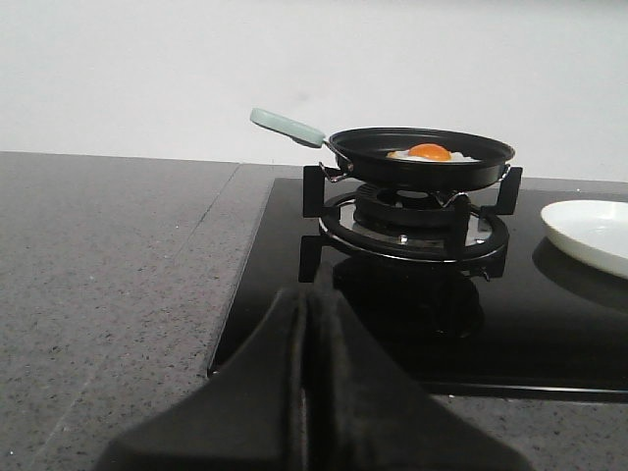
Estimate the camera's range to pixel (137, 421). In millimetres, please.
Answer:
224
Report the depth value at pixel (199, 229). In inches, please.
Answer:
18.2
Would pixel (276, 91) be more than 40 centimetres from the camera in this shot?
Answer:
Yep
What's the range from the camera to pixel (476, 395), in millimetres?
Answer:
250
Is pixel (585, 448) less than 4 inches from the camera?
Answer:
Nope
